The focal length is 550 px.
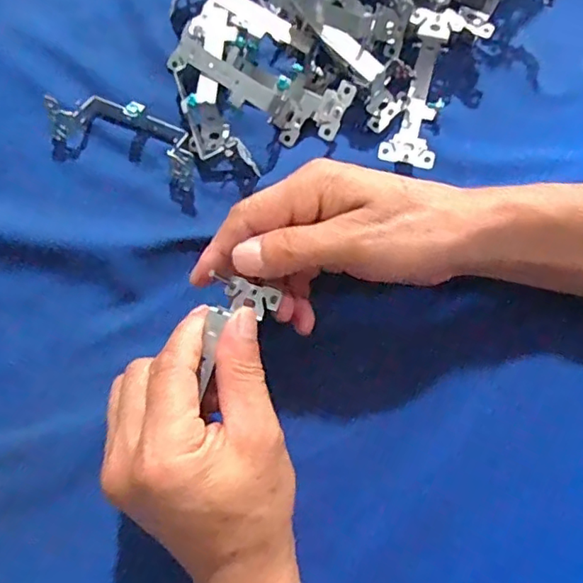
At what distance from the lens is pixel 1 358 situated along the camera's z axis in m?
0.33

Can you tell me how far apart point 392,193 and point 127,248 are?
0.17 meters

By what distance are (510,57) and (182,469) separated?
1.148ft

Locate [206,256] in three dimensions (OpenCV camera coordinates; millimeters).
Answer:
(-45, -18, 287)

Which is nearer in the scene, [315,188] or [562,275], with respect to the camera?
[315,188]

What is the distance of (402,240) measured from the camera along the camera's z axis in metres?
0.27

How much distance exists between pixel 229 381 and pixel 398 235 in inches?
4.21

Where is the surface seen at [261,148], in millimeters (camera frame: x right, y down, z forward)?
(-20, -95, 369)

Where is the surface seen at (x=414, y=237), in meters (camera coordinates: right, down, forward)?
(0.060, -0.026, 0.270)

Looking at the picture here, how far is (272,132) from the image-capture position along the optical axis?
0.37 metres

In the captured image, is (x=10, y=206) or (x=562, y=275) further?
(x=10, y=206)

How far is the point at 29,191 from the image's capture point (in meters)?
0.35

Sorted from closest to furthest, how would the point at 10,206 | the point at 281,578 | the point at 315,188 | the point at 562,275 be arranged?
the point at 281,578
the point at 315,188
the point at 562,275
the point at 10,206

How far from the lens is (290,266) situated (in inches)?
10.81

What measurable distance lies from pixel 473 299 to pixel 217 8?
246mm

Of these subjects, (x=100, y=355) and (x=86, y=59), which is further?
(x=86, y=59)

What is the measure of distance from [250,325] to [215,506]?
8.2 centimetres

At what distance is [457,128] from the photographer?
1.233ft

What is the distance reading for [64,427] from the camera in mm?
315

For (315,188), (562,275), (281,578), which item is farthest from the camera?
(562,275)

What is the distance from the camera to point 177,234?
0.34 m

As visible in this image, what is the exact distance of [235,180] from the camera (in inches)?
14.15

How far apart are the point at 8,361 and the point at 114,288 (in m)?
0.08
